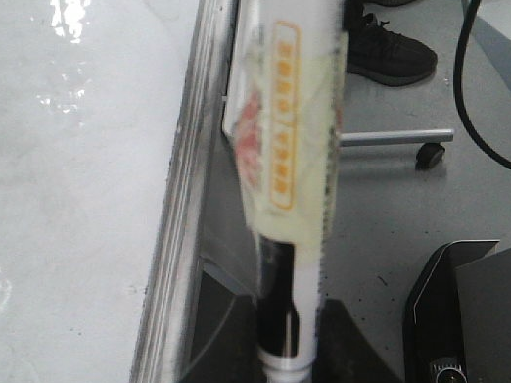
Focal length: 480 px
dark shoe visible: YES
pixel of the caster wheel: column 426, row 157
